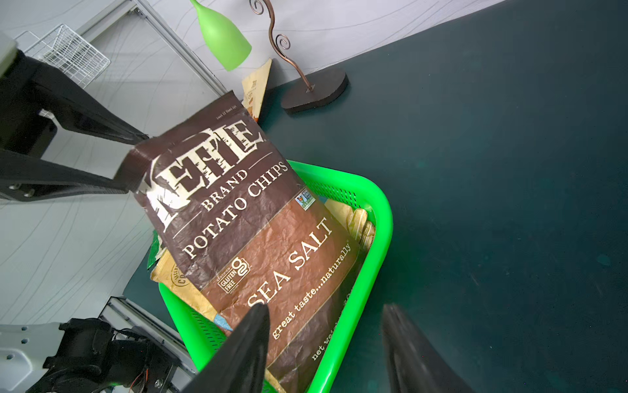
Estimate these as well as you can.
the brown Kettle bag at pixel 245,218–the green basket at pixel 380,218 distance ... 14.5 cm
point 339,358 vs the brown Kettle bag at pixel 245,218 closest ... point 339,358
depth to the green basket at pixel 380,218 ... 23.6 cm
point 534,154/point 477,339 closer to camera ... point 477,339
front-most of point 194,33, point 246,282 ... point 246,282
